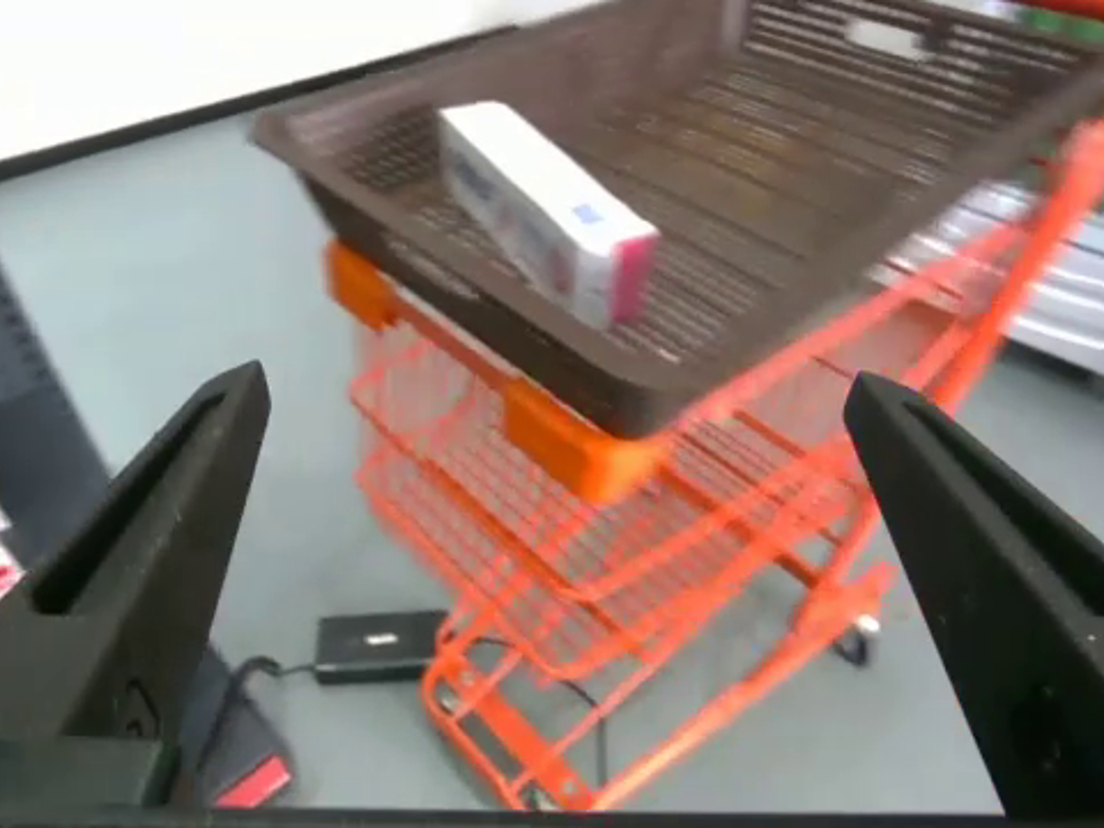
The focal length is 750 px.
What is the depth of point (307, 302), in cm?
190.9
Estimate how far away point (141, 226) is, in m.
2.106
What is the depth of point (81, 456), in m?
0.784
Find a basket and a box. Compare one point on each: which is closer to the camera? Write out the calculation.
Basket: pixel (792, 141), depth ≈ 55.1 cm
Box: pixel (562, 226), depth ≈ 41.4 cm
Comparison: 41.4 < 55.1
Closer to the camera: box
